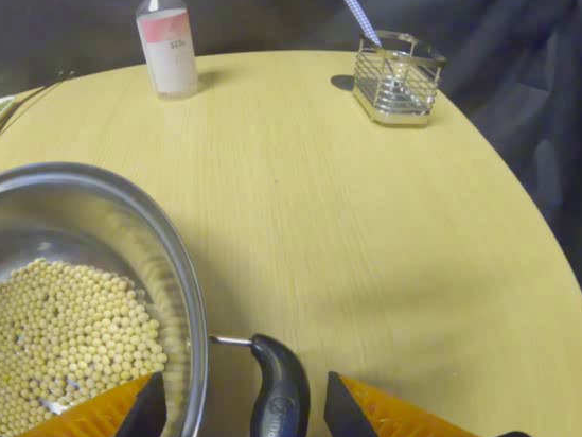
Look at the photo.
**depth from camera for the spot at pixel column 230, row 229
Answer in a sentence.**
The distance from the camera to the spot at pixel column 230, row 229 is 26.8 cm.

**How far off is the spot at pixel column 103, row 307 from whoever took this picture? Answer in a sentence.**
In this image, the depth of the spot at pixel column 103, row 307 is roughly 19.2 cm.

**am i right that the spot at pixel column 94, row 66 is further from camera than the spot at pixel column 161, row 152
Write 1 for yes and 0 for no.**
1

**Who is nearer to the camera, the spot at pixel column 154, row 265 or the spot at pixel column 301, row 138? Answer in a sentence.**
From the camera's viewpoint, the closer of the spot at pixel column 154, row 265 and the spot at pixel column 301, row 138 is the spot at pixel column 154, row 265.

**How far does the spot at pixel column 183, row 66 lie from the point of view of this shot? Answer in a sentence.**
The camera sees the spot at pixel column 183, row 66 at a depth of 38.9 cm.

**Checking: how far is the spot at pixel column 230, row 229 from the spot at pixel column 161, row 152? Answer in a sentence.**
distance from the spot at pixel column 230, row 229 to the spot at pixel column 161, row 152 is roughly 14.4 cm

